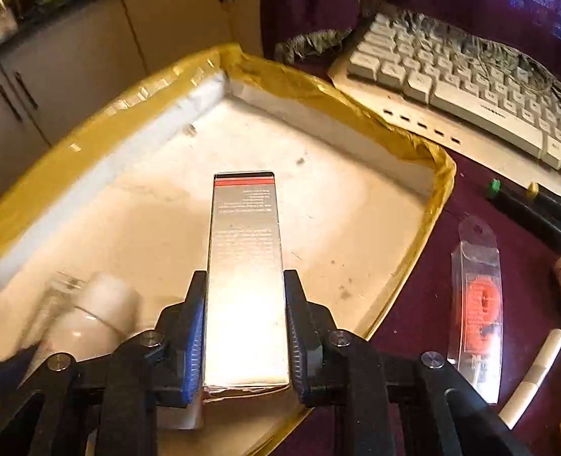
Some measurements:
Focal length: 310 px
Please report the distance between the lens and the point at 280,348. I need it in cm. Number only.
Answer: 8.7
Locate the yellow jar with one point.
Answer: can't see any yellow jar
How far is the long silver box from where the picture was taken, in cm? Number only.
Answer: 10.1
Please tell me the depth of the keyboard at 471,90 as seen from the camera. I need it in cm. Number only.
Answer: 20.1
